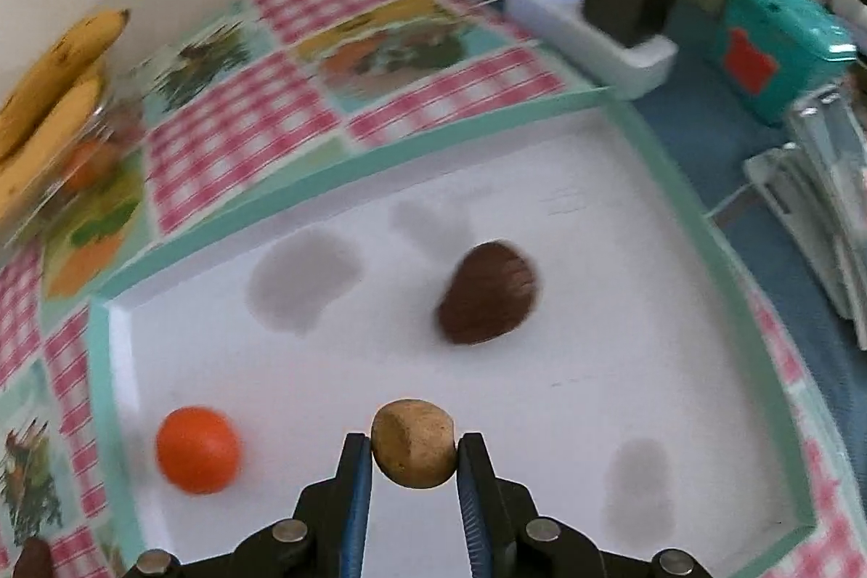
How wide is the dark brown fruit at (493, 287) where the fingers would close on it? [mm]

32mm.

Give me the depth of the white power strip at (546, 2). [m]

0.218m.

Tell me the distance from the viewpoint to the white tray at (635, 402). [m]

0.172m.

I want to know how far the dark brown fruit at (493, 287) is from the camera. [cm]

16.4cm.

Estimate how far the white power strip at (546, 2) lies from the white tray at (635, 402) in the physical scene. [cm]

24.5cm.

